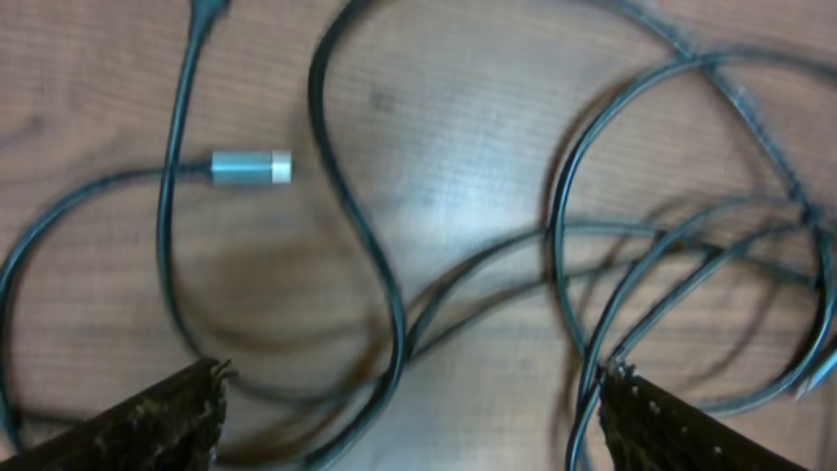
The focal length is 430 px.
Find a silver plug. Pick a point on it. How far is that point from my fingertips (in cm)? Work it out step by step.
Where the fingertips would meet: pixel (415, 386), depth ~ 9.5 cm
Silver plug: pixel (242, 168), depth ~ 16.4 cm
Forward = object depth - fingertip depth = 16.4 - 9.5 = 6.9 cm
Right of the fingertips ~ -6.8 cm
Down from the fingertips ~ -6.0 cm
Distance = sqrt(forward**2 + right**2 + down**2) = sqrt(6.9**2 + (-6.8)**2 + (-6.0)**2) = 11.4 cm
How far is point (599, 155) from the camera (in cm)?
17.8
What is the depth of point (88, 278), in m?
0.161
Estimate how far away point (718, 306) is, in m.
0.187
